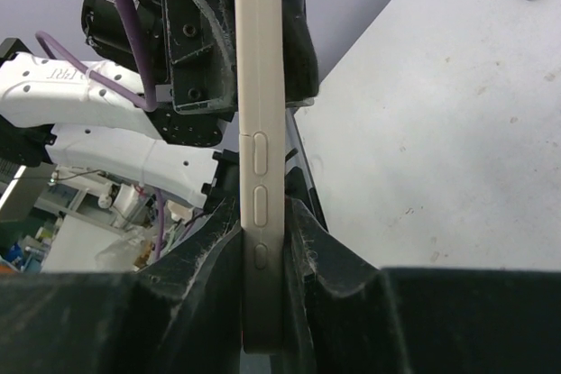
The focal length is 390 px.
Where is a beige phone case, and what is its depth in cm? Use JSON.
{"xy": [260, 77], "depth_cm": 10.2}
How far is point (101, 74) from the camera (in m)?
0.355
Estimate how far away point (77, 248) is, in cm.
285.6
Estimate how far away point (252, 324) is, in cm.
10.6
